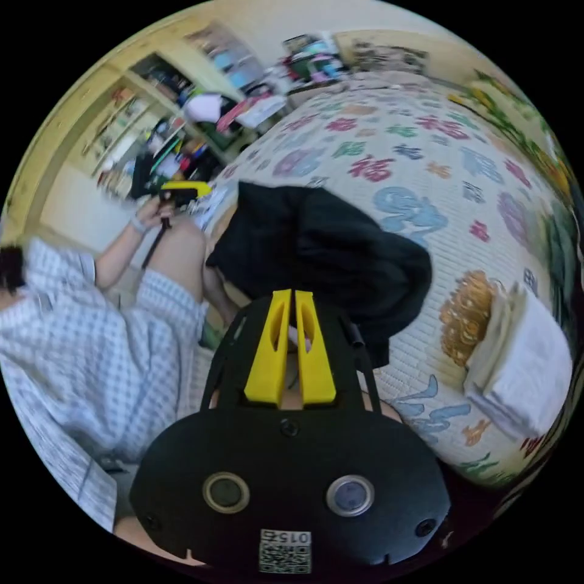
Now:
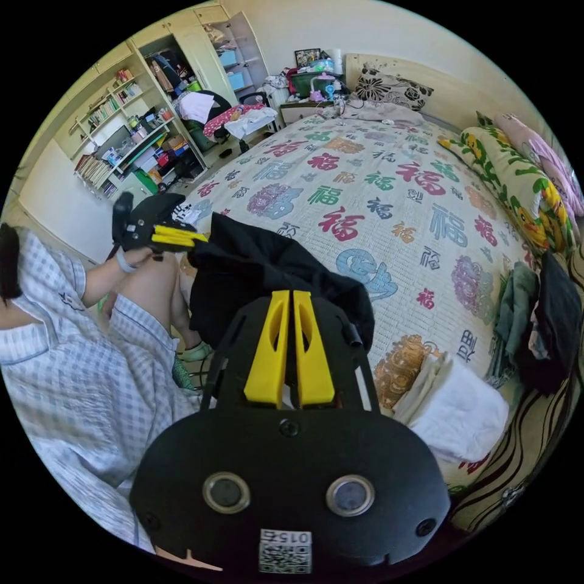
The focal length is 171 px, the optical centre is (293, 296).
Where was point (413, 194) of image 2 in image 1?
[438, 139]
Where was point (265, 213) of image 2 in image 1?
[291, 174]
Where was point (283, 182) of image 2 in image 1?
[304, 147]
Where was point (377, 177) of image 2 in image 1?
[398, 128]
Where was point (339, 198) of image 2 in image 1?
[364, 148]
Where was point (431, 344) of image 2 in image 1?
[496, 281]
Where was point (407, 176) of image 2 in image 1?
[428, 125]
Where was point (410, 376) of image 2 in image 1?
[480, 321]
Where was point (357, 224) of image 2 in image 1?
[388, 166]
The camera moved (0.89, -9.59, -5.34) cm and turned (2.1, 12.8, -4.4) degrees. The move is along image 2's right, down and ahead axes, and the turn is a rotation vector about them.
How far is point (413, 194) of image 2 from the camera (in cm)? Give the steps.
Match in image 1: (438, 139)
Lens distortion: too large to triangulate
Depth ≈ 42.6 cm
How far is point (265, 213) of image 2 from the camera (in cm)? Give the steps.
Match in image 1: (291, 174)
Lens distortion: too large to triangulate
Depth ≈ 51.2 cm
